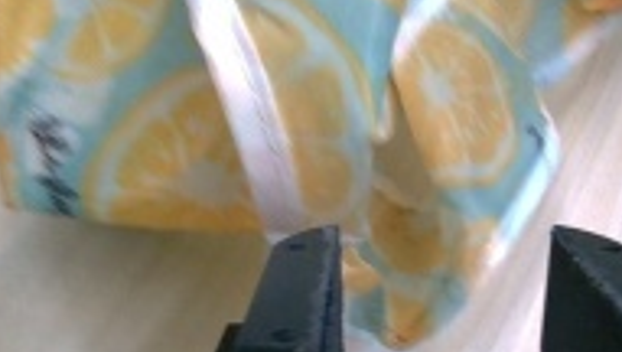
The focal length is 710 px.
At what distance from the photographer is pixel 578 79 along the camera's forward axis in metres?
0.25

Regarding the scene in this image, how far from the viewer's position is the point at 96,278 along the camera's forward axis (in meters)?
0.19

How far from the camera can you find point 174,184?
0.523 feet

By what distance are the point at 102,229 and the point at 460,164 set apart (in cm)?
9.9

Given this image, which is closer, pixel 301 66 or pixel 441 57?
pixel 301 66

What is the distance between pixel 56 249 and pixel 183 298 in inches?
1.41

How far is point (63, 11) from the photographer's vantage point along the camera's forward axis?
0.17m

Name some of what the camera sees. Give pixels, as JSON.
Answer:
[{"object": "cloth", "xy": [187, 47]}]

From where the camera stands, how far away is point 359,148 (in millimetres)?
130

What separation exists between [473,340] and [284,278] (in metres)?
0.12

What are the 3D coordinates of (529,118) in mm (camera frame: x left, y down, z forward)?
(-59, -15, 189)

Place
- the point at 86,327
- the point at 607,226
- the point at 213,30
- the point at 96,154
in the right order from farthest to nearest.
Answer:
the point at 607,226
the point at 86,327
the point at 96,154
the point at 213,30

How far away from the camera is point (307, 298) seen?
8.3 cm

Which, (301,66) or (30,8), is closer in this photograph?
(301,66)

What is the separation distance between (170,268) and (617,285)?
13.6 cm

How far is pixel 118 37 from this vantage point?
0.16 metres

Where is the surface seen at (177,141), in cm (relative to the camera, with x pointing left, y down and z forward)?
(2.8, -0.7, 15.7)

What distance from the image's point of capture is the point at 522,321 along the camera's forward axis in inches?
7.68
